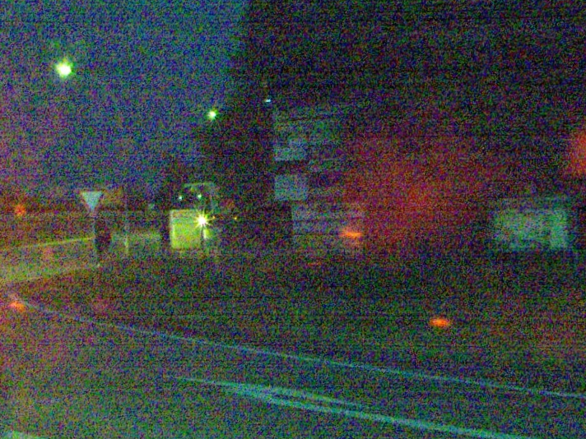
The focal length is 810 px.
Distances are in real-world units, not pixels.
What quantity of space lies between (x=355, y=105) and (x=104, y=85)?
1033cm

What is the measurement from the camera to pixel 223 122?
3022 cm

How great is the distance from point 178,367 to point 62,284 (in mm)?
13363

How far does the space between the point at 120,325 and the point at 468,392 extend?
7198mm

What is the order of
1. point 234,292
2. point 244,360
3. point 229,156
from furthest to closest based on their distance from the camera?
1. point 229,156
2. point 234,292
3. point 244,360

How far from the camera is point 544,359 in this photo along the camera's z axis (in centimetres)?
1021

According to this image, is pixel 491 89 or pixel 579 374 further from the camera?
pixel 491 89

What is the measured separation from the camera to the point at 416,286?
20.5 meters

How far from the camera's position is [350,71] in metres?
26.4

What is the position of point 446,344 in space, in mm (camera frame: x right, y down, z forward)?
(2039, 1645, 11430)

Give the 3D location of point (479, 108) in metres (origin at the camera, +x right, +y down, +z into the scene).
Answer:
(4.68, -2.74, 21.97)

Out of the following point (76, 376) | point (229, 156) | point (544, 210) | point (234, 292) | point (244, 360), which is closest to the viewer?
point (76, 376)

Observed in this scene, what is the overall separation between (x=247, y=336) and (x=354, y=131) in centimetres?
1251

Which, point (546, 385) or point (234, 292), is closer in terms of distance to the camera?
point (546, 385)

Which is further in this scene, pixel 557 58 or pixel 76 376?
pixel 557 58

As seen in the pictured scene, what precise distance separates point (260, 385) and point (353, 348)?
259 cm

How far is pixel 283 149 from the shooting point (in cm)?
2798

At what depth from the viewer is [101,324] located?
1441 cm

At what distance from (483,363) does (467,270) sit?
11.3 m

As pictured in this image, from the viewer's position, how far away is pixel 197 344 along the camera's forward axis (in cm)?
1189

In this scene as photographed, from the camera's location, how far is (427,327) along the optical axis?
13.3 m

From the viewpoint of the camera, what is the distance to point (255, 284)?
21054mm

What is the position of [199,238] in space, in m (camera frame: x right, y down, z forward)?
(-3.55, 0.68, 30.09)
